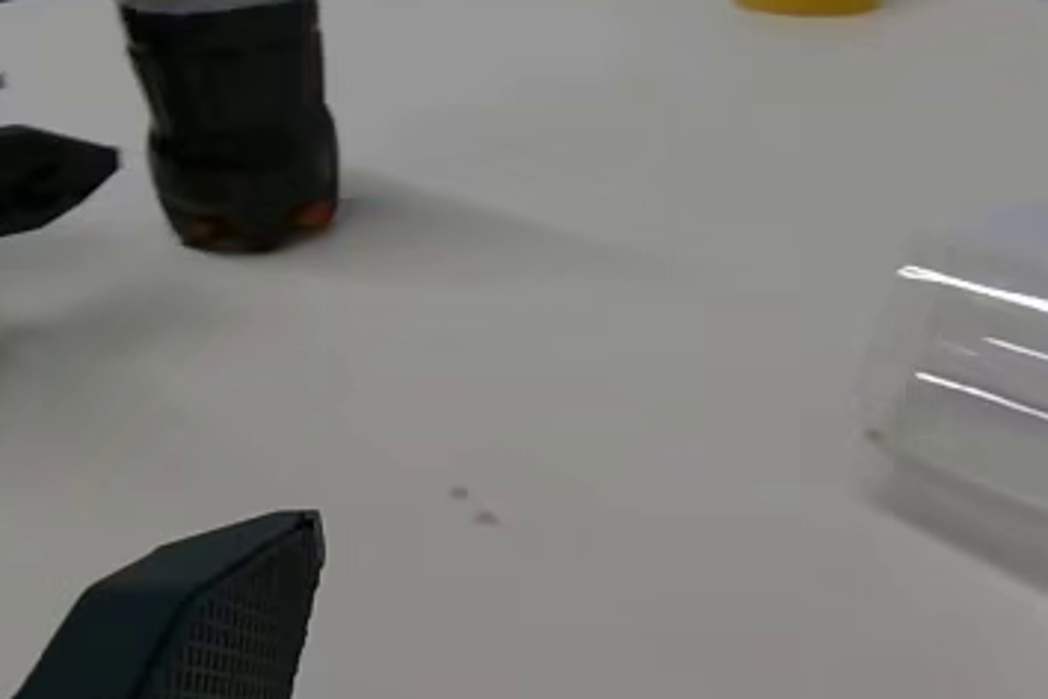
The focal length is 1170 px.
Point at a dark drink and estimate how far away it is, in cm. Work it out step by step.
Pixel: (226, 48)
Endpoints: (155, 124), (325, 101)
Apparent size = √((325 - 155)² + (124 - 101)²) = 172 px
Physical size ≈ 5.1 cm
Distance = focal length × physical size / apparent size = 1170 × 5.1 / 172 = 34.7 cm
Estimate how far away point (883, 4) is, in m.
0.623
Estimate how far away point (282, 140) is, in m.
0.360
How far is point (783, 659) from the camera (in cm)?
21.7
